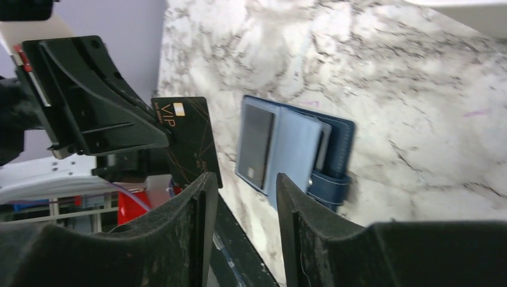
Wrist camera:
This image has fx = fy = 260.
Along the tool axis, the black VIP credit card at pixel 182,112 sits beyond the tool tip by 7.5 centimetres.
The lateral shift required before the jaws line up with the black VIP credit card at pixel 182,112 is 5.4 centimetres to the left.
Compared with the fingertips, the wallet at pixel 280,134 sits off to the side by 3.0 centimetres to the right.
Ignoring sideways offset, the wallet at pixel 280,134 is ahead of the fingertips along the approach axis by 8.6 centimetres.
